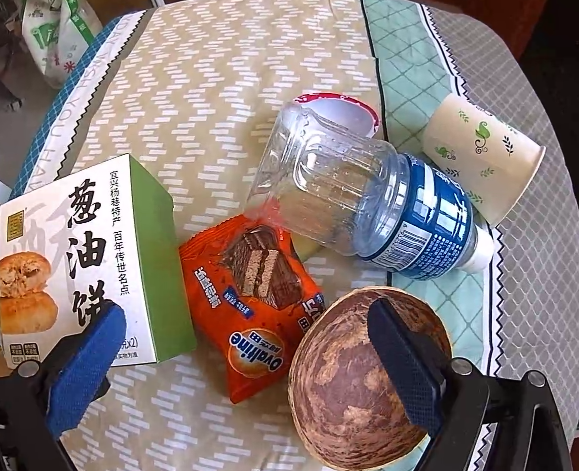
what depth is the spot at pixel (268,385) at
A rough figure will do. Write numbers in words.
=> One hundred fifty-nine millimetres
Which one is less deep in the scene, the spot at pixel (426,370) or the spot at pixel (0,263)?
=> The spot at pixel (426,370)
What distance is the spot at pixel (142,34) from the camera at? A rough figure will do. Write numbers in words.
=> Two hundred ninety-eight millimetres
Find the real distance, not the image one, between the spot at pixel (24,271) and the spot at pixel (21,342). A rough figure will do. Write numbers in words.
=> Thirty-seven millimetres
